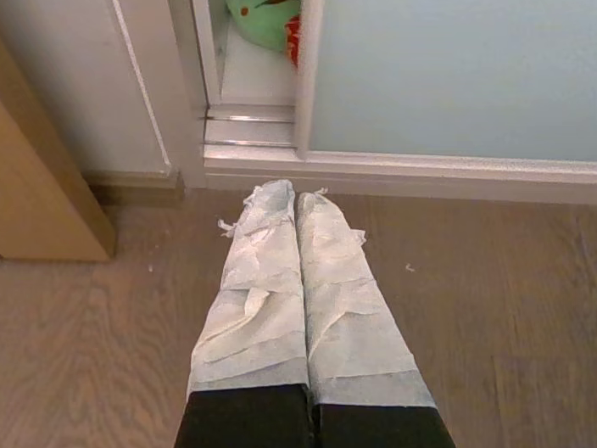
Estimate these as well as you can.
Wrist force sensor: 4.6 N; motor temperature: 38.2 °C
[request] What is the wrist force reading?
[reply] The wrist force sensor reads 4.6 N.
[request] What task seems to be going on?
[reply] The gripper seems to be at a partly open sliding door, perhaps to move the door or reach what's inside.
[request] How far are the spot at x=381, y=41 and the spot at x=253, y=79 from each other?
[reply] 0.285 m
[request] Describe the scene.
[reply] A gripper with two closed, tape-wrapped fingers points toward a sliding door with a frosted panel and a pale frame. Through a narrow opening, something soft-looking in green and red is partly visible. The floor is brown with a wood grain, and a light wooden piece stands at the left.
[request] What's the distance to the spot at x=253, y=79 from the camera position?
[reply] 0.807 m
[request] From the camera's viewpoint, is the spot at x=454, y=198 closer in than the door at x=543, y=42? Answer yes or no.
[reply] No
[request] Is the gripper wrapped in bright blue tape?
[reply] No, the wrapping on the gripper's fingers is whitish.
